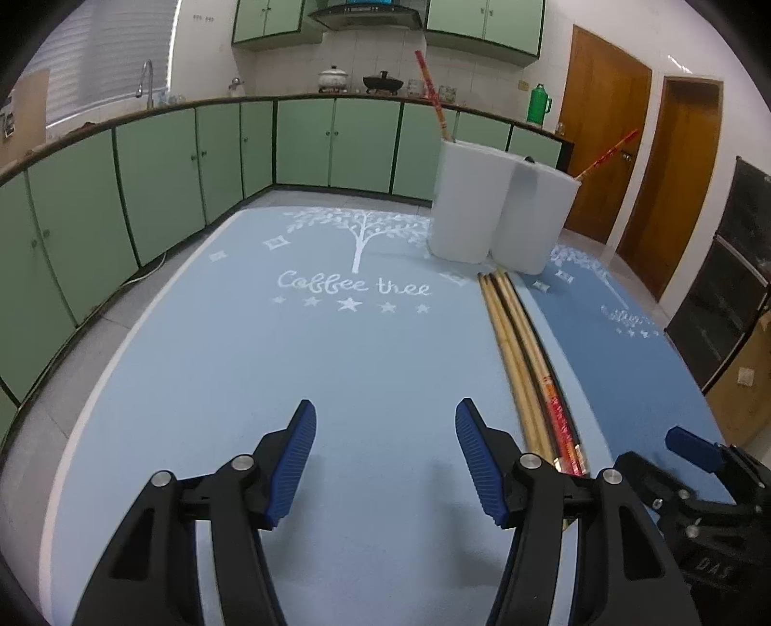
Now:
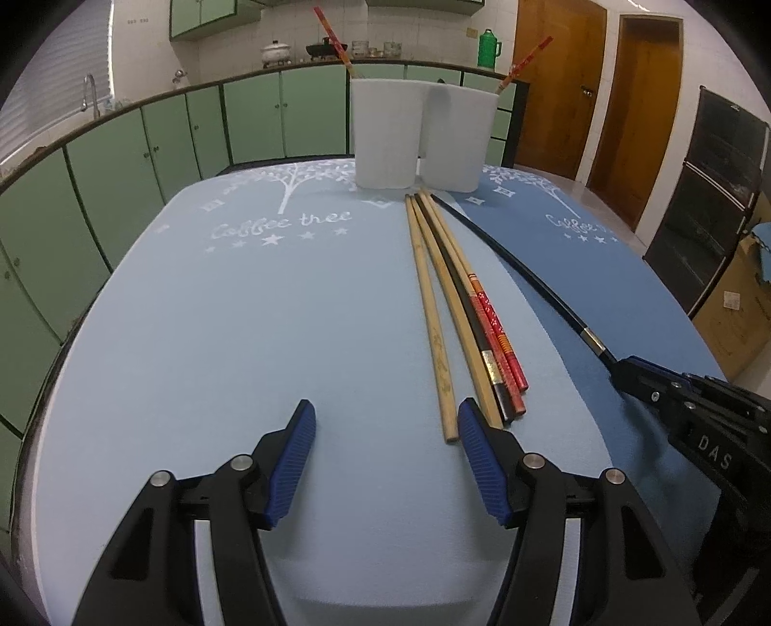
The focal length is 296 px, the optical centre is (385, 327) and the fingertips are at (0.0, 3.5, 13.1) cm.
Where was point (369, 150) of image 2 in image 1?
[449, 220]
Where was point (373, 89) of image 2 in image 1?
[465, 158]
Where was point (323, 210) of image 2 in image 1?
[400, 278]
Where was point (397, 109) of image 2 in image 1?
[486, 184]
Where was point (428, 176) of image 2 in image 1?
[498, 252]
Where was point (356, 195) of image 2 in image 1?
[431, 264]
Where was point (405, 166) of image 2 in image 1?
[481, 241]
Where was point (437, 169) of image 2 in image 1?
[509, 247]
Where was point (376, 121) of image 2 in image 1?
[464, 192]
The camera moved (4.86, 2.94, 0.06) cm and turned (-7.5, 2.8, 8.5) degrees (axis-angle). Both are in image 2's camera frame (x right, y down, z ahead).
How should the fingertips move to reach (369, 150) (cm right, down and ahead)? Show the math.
Same point in image 1: (449, 220)
Lens distortion: too large to triangulate
Estimated depth ≈ 25.8 cm
Right of the camera ≈ -1.6 cm
Down from the camera ≈ -17.7 cm
From the fingertips = (right, down, depth) − fingertips = (-1.6, -17.7, 25.8) − (0.0, 3.5, 13.1) = (-1.6, -21.2, 12.7) cm
Between the fingers? no
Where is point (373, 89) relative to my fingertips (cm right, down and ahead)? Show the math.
Same point in image 1: (465, 158)
Lens distortion: too large to triangulate
Estimated depth ≈ 20.4 cm
Right of the camera ≈ -1.1 cm
Down from the camera ≈ -21.6 cm
From the fingertips = (right, down, depth) − fingertips = (-1.1, -21.6, 20.4) − (0.0, 3.5, 13.1) = (-1.1, -25.1, 7.3) cm
Between the fingers? no
